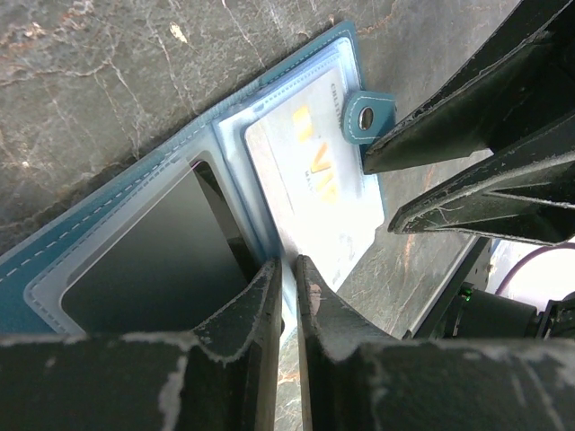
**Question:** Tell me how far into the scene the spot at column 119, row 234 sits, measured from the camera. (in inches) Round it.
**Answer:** 4 in.

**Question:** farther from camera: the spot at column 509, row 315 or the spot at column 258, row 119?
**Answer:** The spot at column 509, row 315.

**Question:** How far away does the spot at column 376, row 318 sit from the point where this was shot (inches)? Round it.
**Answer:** 10 in.

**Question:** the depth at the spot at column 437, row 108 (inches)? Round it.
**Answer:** 6 in.

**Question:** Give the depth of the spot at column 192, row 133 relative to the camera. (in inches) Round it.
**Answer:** 4 in.

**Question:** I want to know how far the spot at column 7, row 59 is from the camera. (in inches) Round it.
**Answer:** 3 in.

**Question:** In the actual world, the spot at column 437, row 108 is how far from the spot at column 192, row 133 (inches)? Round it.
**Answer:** 4 in.

